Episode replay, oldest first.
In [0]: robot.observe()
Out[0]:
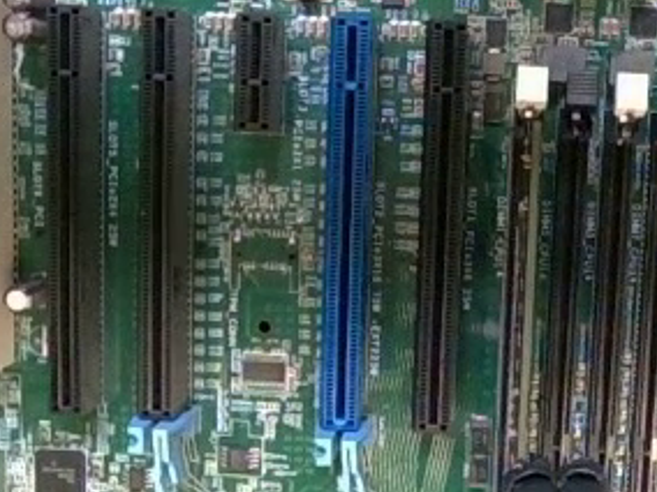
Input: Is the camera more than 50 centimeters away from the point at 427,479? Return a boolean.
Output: False
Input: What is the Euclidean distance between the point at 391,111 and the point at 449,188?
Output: ~2.2 centimeters
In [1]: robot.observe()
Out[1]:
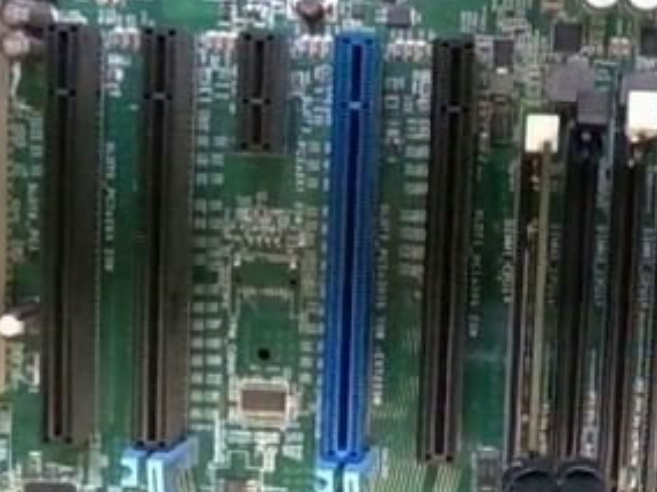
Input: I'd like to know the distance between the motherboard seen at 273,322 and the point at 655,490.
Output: Roughly 9.2 centimeters.
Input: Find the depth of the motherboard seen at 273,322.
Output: 20.7 centimeters from the camera.
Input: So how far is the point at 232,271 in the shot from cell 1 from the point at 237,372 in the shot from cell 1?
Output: Straight line: 2.3 centimeters.
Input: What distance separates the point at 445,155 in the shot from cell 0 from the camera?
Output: Maybe 19.7 centimeters.
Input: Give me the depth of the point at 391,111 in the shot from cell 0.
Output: 20.4 centimeters, roughly.
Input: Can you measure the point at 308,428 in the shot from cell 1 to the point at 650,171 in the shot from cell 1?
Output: Close to 9.5 centimeters.
